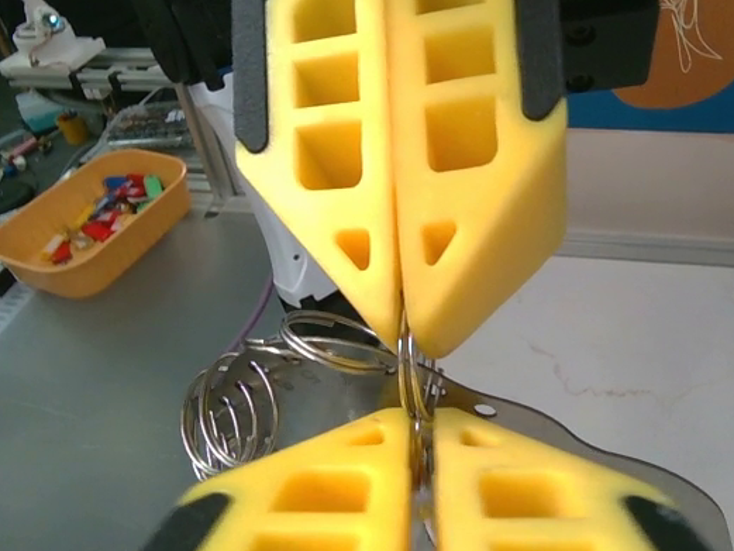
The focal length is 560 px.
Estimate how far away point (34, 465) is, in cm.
52.6
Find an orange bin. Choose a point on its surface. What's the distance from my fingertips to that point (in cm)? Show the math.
Where the fingertips would meet: at (424, 434), depth ≈ 9.4 cm
Orange bin: at (17, 243), depth ≈ 71.1 cm
Forward = object depth - fingertip depth = 71.1 - 9.4 = 61.7 cm
Right of the fingertips ≈ -52.0 cm
Down from the fingertips ≈ -2.5 cm
Distance = sqrt(forward^2 + right^2 + down^2) = sqrt(61.7^2 + (-52.0)^2 + (-2.5)^2) = 80.7 cm
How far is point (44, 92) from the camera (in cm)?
127.4
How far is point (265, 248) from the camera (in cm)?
74.4
